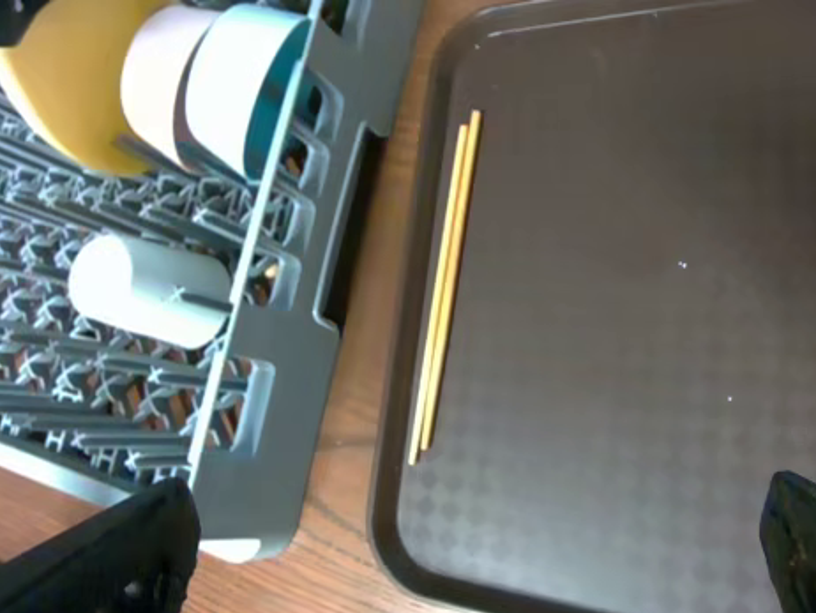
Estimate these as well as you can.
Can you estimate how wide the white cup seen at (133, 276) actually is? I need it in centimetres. 6 centimetres
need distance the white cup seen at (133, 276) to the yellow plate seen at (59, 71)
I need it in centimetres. 14 centimetres
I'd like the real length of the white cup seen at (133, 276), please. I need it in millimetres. 102 millimetres
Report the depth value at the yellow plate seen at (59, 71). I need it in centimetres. 36 centimetres
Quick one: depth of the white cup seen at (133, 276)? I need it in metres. 0.37 metres
